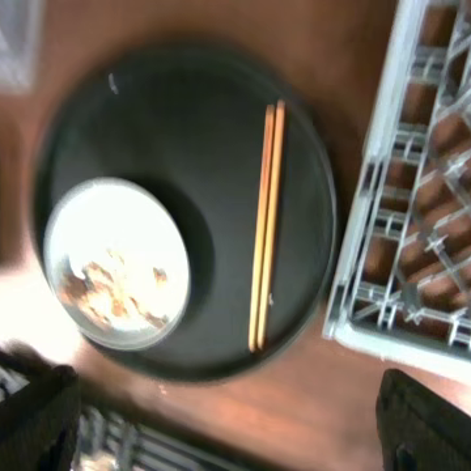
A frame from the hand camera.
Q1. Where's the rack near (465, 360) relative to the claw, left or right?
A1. right

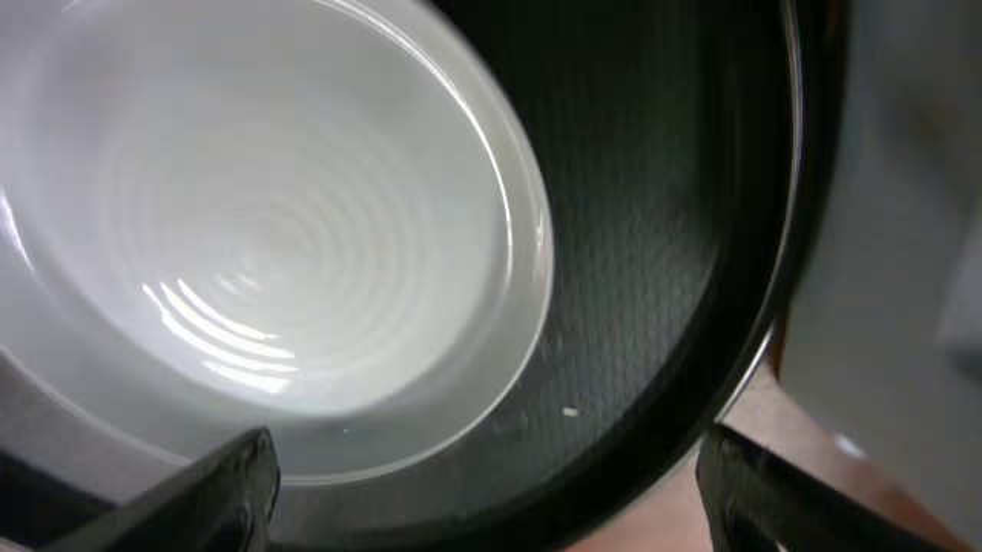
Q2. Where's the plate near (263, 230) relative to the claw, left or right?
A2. left

